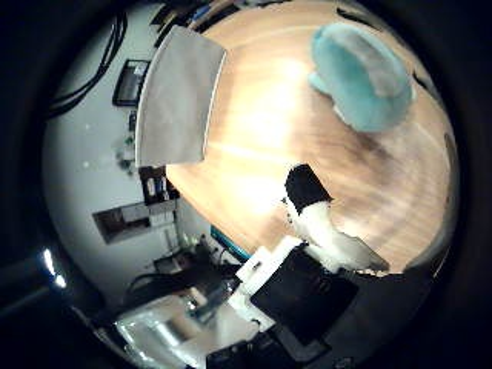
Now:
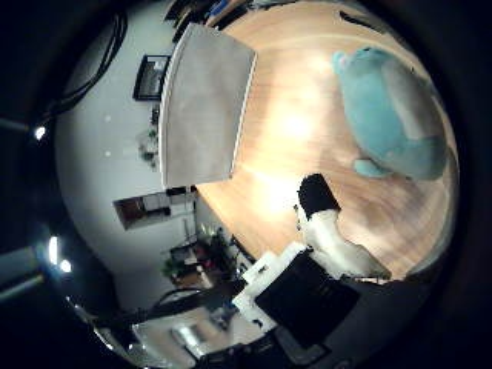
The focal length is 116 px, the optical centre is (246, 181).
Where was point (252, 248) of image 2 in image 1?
[228, 229]
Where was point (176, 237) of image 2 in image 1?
[158, 249]
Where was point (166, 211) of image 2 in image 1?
[146, 222]
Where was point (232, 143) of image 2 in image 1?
[203, 126]
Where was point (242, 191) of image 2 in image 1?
[213, 170]
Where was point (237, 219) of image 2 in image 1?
[211, 201]
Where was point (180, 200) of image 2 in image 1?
[160, 210]
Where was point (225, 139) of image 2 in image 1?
[196, 121]
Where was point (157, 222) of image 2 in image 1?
[138, 234]
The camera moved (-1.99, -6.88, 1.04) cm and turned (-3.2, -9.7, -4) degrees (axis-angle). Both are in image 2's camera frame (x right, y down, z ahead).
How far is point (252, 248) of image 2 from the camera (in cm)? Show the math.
In image 1: (228, 229)
Lens distortion: too large to triangulate
Estimated depth ≈ 27.0 cm
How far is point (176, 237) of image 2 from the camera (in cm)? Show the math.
In image 1: (158, 249)
Lens distortion: too large to triangulate
Estimated depth ≈ 302.9 cm
